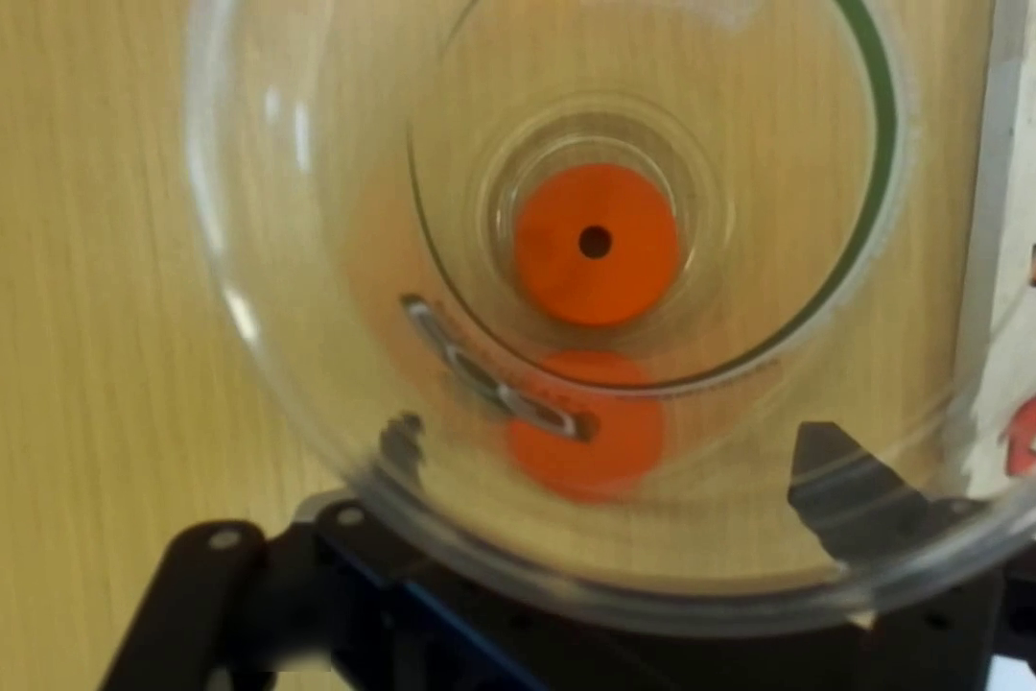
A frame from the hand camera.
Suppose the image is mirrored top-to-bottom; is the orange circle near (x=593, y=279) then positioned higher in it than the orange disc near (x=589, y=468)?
no
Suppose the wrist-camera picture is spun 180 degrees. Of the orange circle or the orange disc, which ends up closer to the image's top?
the orange disc
